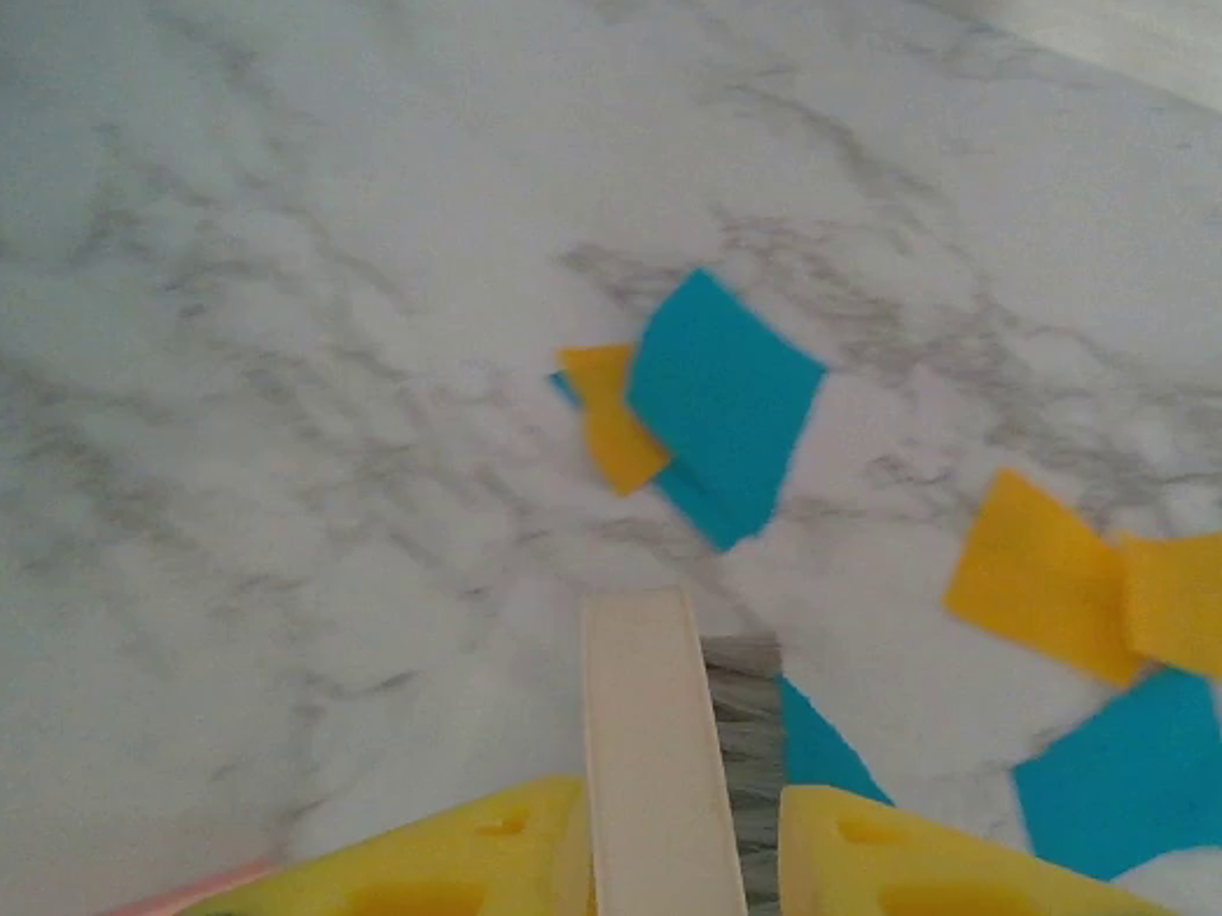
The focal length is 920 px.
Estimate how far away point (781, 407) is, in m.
0.278
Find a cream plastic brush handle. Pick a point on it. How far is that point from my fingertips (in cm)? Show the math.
Where the fingertips would meet: pixel (685, 825), depth ≈ 9.3 cm
Cream plastic brush handle: pixel (671, 900), depth ≈ 8.1 cm
Forward = object depth - fingertip depth = 8.1 - 9.3 = -1.2 cm
Right of the fingertips ≈ -0.1 cm
Down from the fingertips ≈ 0.2 cm
Distance = sqrt(forward^2 + right^2 + down^2) = sqrt((-1.2)^2 + (-0.1)^2 + 0.2^2) = 1.2 cm
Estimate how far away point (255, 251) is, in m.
0.282
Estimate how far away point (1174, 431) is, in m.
0.292
